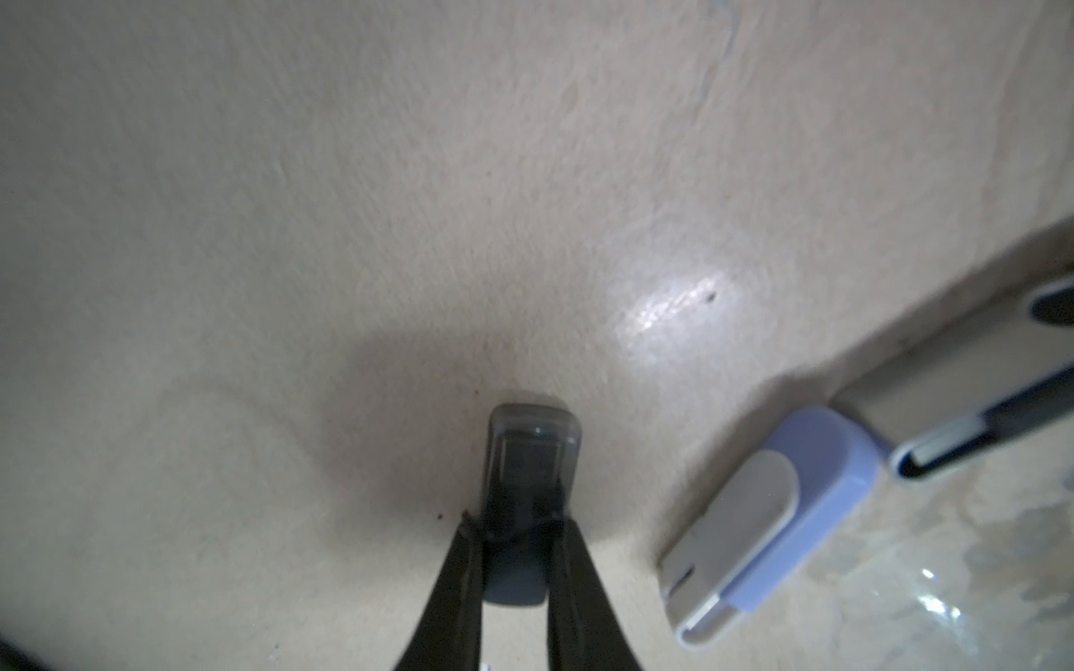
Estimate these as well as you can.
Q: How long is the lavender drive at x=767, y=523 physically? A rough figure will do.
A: about 6cm
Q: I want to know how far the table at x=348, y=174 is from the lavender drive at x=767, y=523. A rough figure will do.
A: about 10cm
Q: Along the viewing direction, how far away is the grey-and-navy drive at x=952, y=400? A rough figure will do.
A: about 7cm
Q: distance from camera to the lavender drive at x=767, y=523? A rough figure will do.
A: about 7cm
